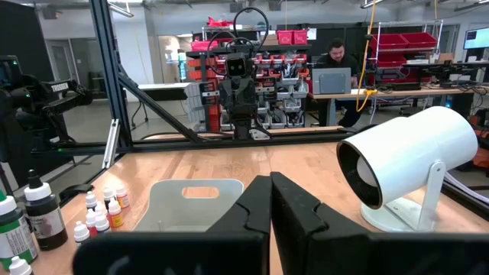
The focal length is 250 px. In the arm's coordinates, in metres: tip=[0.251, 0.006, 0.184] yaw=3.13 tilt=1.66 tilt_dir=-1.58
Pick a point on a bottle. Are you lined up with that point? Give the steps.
Bottle: pixel (43, 210)
Going straight down, the gripper lands: below the picture
Error right in the picture ≈ -0.300 m
Error up in the picture ≈ 0.203 m
Picture right, in the arm's axes = (cos(yaw), sin(yaw)) = (cos(3.13), sin(3.13)) = (-1.000, 0.012)
Picture up, in the arm's axes = (-sin(yaw), cos(yaw)) = (-0.012, -1.000)
Move = error right × picture right + error up × picture up = -0.300 × (-1.000, 0.012) + 0.203 × (-0.012, -1.000) = (0.298, -0.207) m
Goal = tip + move = (0.251, 0.006) + (0.298, -0.207) = (0.549, -0.201) m
Distance to move = √(0.298² + (-0.207)²) = 0.363 m
Lined up (within 0.02 m)? 0.363 ≥ 0.02, so no
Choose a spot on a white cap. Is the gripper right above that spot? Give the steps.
White cap: pixel (82, 233)
Going straight down, the gripper lands: below the picture
Error right in the picture ≈ -0.247 m
Error up in the picture ≈ 0.194 m
Picture right, in the arm's axes = (cos(yaw), sin(yaw)) = (cos(3.13), sin(3.13)) = (-1.000, 0.012)
Picture up, in the arm's axes = (-sin(yaw), cos(yaw)) = (-0.012, -1.000)
Move = error right × picture right + error up × picture up = -0.247 × (-1.000, 0.012) + 0.194 × (-0.012, -1.000) = (0.245, -0.197) m
Goal = tip + move = (0.251, 0.006) + (0.245, -0.197) = (0.496, -0.191) m
Distance to move = √(0.245² + (-0.197)²) = 0.314 m
Lined up (within 0.02 m)? 0.314 ≥ 0.02, so no
